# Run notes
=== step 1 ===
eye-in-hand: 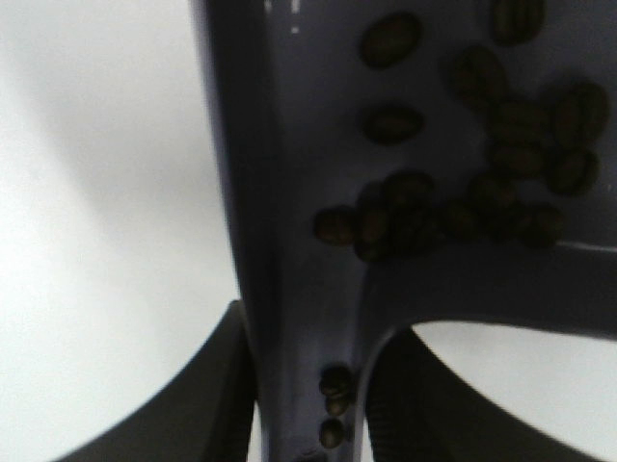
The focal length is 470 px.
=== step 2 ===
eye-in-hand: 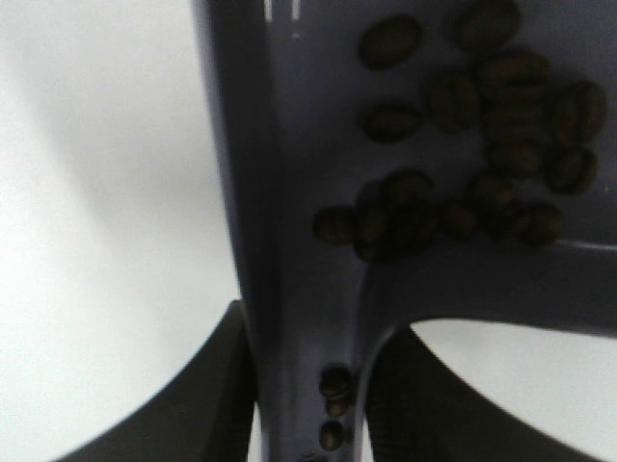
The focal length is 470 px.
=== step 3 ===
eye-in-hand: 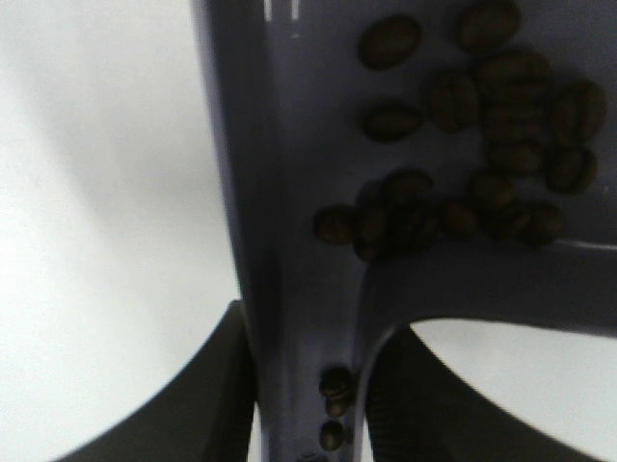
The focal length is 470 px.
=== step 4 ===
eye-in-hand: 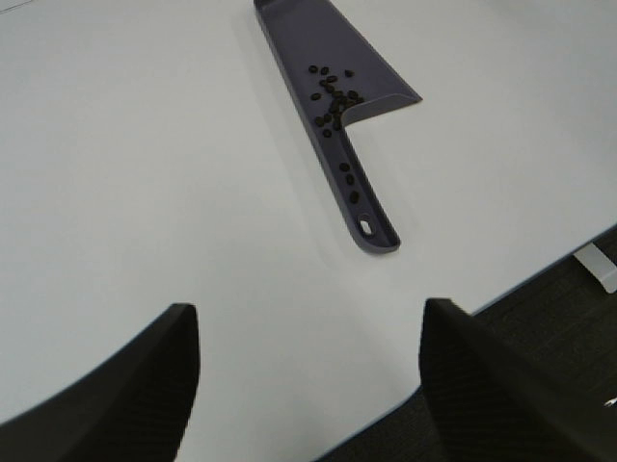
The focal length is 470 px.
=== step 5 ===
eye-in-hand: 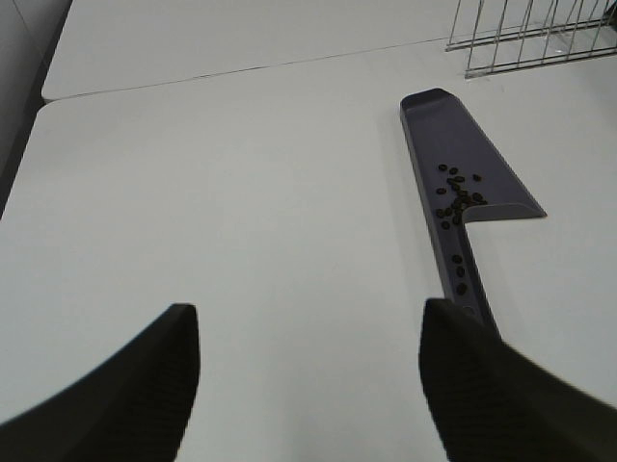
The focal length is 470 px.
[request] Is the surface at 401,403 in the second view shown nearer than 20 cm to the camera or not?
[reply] Yep
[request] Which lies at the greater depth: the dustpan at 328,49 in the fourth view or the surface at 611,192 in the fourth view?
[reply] The dustpan at 328,49 in the fourth view
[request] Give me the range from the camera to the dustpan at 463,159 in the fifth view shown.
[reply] Roughly 52.5 cm
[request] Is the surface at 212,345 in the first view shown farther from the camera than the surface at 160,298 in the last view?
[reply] Nope
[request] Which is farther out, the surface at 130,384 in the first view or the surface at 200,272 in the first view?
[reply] The surface at 130,384 in the first view
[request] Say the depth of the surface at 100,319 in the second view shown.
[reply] Roughly 18.7 cm
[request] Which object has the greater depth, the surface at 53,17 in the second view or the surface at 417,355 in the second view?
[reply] The surface at 53,17 in the second view
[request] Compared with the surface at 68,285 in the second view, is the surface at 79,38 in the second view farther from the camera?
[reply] Nope
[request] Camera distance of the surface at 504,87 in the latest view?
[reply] Roughly 61.0 cm
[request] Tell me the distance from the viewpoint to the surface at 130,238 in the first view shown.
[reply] Roughly 15.8 cm
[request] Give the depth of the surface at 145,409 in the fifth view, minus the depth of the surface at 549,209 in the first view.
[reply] -2.4 cm
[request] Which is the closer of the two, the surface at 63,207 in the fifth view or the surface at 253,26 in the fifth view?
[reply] The surface at 63,207 in the fifth view
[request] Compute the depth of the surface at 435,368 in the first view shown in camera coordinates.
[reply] Roughly 8.5 cm
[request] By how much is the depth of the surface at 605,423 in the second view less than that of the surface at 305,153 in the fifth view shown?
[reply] 38.9 cm
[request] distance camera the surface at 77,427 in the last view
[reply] Roughly 6.9 cm
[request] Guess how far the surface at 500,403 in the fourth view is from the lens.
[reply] Roughly 7.8 cm
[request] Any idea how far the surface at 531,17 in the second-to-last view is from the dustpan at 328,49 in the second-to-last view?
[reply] Roughly 21.2 cm
